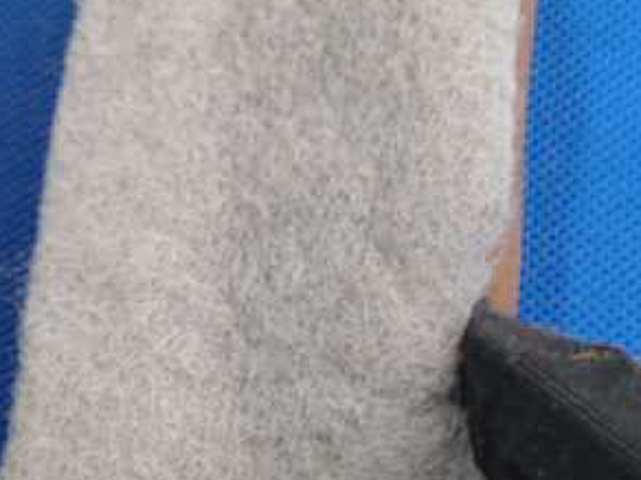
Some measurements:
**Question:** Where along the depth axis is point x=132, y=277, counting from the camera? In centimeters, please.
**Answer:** about 16.1 centimeters

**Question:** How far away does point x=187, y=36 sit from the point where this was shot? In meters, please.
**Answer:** about 0.166 meters

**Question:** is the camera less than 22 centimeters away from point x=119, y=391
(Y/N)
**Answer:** Y

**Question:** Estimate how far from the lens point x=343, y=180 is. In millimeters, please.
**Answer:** about 161 millimeters

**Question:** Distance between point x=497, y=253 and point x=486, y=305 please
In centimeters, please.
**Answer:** about 0.7 centimeters

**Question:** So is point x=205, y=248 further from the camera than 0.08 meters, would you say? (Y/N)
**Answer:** Y

